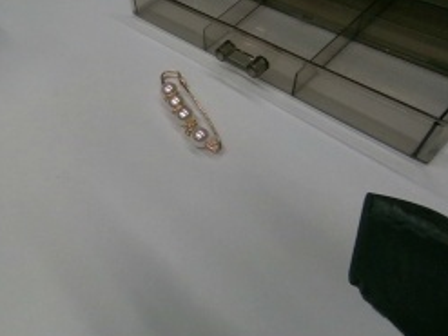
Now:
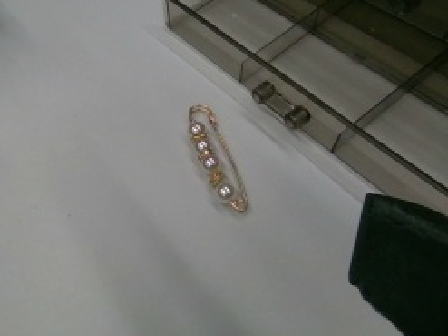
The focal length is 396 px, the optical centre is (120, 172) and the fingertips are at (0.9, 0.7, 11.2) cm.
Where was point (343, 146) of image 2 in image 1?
[302, 88]
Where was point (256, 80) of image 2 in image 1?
[218, 44]
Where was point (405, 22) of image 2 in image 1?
out of view
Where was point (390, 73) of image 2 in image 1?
[335, 27]
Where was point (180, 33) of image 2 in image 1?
[147, 18]
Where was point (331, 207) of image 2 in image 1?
[298, 140]
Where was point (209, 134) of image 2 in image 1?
[181, 92]
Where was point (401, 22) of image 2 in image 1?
out of view
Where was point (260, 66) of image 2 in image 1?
[220, 29]
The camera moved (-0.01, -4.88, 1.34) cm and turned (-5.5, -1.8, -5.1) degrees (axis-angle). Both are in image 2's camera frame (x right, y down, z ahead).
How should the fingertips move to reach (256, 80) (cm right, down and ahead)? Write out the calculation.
Same point in image 1: (218, 44)
Lens distortion: small
With the camera's turn undone = (218, 44) rotated by (5.5, 1.8, 5.1) degrees = (248, 10)
Shift in y = 10 - 80 = -70 px
Pixels from centre = 10 - 172 = -162 px
Depth = (focal length * move down - pixels from centre * move ahead) / shift = (396 * (-4.88) - (-162) * 1.34) / (-70) = (-1932.48 - (-217.08)) / (-70) = -1715.4 / (-70) = 24.5 cm
Right of the camera = (x - centre x) * depth / focal length = (256 - 120) * 24.5 / 396 = 8.4 cm
Down from the camera = (y - centre y) * depth / focal length = (80 - 172) * 24.5 / 396 = -5.7 cm
From the fingertips = (right, down, depth) - fingertips = (8.4, -5.7, 24.5) - (0.9, 0.7, 11.2) = (7.5, -6.4, 13.3) cm
Between the fingers? no
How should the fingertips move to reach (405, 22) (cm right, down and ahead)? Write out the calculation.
Same point in image 1: out of view, so can't triangulate
Depth: about 20.8 cm
Right of the camera: about 15.1 cm
Down from the camera: about -8.0 cm
From the fingertips = (right, down, depth) - fingertips = (15.1, -8.0, 20.8) - (0.9, 0.7, 11.2) = (14.2, -8.7, 9.6) cm
Between the fingers? no
